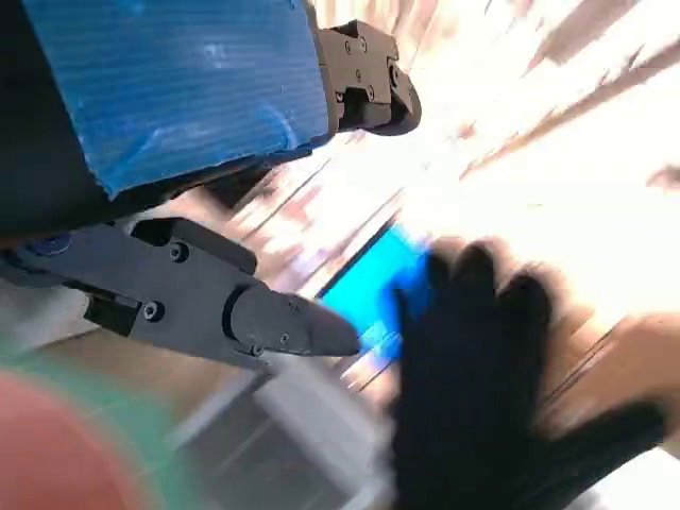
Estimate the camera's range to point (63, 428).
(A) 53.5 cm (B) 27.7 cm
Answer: (B) 27.7 cm
